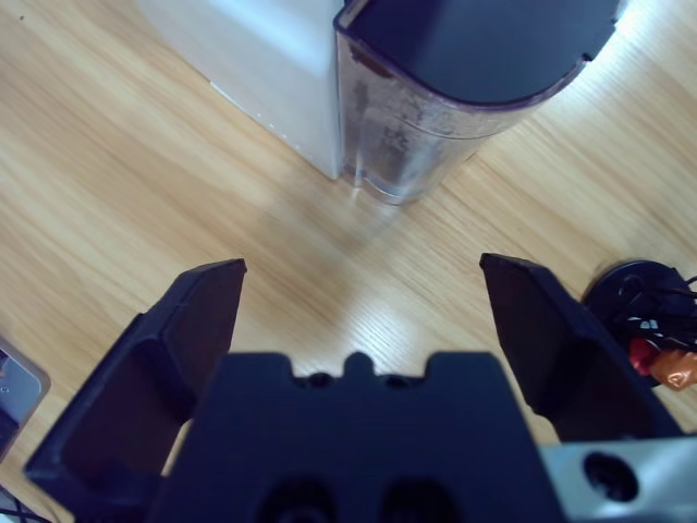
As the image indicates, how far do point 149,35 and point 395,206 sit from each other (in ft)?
0.789

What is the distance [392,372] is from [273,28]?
23.9 centimetres

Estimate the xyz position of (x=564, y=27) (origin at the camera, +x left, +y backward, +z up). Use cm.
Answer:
(-6.6, -10.0, 7.9)

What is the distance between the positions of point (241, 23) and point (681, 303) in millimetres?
372

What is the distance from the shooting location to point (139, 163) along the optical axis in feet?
0.842

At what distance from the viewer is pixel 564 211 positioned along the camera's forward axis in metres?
0.275

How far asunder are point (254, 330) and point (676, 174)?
0.392 metres

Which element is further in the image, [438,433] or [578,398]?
[578,398]

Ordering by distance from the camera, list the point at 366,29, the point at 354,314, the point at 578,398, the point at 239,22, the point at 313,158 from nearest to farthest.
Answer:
the point at 578,398, the point at 366,29, the point at 239,22, the point at 313,158, the point at 354,314

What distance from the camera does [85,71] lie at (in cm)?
25.2

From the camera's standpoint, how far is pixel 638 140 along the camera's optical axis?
0.275 metres

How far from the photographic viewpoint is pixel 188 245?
26.1 cm

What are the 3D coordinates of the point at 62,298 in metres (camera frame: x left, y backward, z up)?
(0.238, -0.257, -0.017)

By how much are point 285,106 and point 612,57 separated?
292 millimetres

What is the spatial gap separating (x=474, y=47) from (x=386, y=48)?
0.027m

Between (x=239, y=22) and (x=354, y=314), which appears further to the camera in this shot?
(x=354, y=314)

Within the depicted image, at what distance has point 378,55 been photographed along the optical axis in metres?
0.098

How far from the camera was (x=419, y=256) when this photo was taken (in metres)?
0.270

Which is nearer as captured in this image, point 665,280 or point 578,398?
point 578,398

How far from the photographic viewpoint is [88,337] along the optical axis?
25.9cm

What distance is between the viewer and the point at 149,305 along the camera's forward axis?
26.1cm

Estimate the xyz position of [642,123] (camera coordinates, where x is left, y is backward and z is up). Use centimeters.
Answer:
(-24.8, -27.5, 13.4)

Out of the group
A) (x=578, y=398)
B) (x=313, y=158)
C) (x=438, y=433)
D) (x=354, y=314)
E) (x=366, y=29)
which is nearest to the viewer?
(x=438, y=433)
